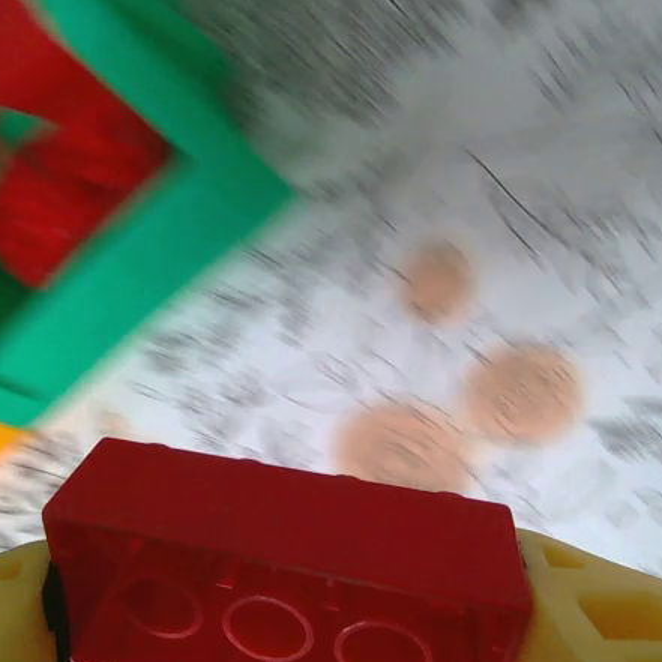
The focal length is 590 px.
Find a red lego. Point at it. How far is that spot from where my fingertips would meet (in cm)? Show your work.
Where the fingertips would meet: pixel (276, 569), depth ≈ 9.3 cm
Red lego: pixel (249, 583), depth ≈ 7.8 cm
Ahead = object depth - fingertip depth = 7.8 - 9.3 = -1.5 cm
Right of the fingertips ≈ -0.4 cm
Down from the fingertips ≈ -0.4 cm
Total distance = sqrt(ahead^2 + right^2 + down^2) = sqrt((-1.5)^2 + (-0.4)^2 + (-0.4)^2) = 1.6 cm
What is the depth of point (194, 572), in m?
0.079
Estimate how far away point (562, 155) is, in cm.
14.6
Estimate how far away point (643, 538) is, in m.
0.153
